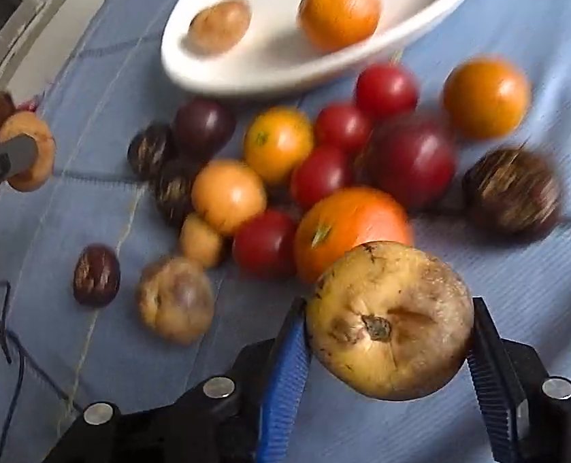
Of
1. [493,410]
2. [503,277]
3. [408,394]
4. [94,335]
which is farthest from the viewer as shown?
[94,335]

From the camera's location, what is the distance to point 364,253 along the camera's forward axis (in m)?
0.10

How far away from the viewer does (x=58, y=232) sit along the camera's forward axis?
1.085 feet

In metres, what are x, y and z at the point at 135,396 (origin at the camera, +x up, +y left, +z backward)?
(-0.092, 0.090, -0.217)

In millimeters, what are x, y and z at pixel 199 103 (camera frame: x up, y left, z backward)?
(73, 53, -235)

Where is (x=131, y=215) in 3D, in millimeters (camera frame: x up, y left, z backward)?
(9, 108, -278)

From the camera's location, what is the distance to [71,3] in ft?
3.92

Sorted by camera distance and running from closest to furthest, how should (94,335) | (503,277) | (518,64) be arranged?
(503,277), (518,64), (94,335)

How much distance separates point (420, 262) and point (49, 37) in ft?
5.01

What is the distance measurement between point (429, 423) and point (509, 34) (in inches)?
7.83

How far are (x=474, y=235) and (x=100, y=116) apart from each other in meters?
0.36

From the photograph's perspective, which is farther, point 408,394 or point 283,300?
point 283,300

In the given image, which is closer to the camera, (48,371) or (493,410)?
(493,410)

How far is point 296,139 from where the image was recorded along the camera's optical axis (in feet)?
0.62

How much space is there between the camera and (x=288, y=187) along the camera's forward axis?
8.01 inches

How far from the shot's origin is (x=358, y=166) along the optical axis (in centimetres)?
18.0

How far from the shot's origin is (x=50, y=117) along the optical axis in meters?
0.45

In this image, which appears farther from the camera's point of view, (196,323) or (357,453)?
(196,323)

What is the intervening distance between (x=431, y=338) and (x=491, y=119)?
10.4 cm

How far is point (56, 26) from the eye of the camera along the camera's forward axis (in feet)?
3.86

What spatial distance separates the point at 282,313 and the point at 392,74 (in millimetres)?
121

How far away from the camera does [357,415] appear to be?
0.15 m

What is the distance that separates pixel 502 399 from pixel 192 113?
21.6cm
